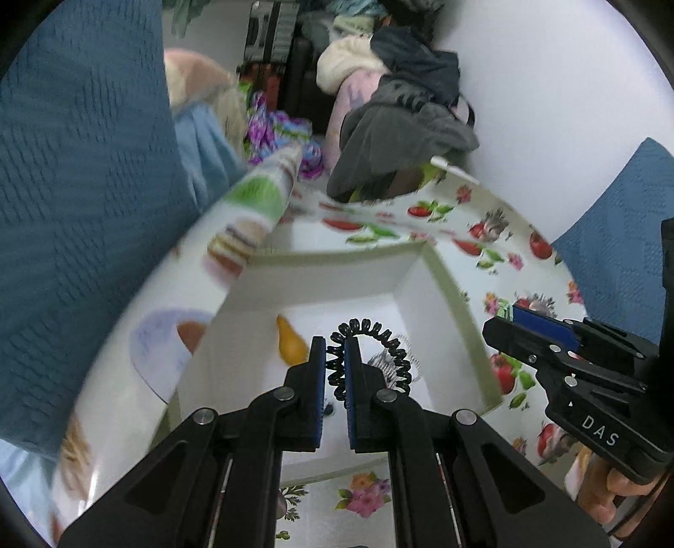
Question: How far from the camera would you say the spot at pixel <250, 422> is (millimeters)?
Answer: 60 millimeters.

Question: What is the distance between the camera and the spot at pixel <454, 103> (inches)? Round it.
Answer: 28 inches.

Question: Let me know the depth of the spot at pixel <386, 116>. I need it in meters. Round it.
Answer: 0.65 meters.

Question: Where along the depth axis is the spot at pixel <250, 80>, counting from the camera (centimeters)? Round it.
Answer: 108 centimeters.

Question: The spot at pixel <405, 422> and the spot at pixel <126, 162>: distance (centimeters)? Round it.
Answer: 27 centimeters.

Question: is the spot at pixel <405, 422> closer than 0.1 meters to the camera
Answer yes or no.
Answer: Yes.

